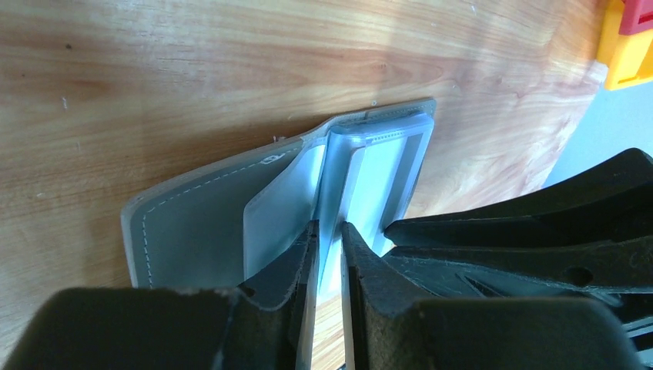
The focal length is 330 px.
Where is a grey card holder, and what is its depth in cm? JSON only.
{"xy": [214, 223], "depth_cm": 11.2}
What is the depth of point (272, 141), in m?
0.119
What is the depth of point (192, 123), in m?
0.095
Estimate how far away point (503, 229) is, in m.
0.159
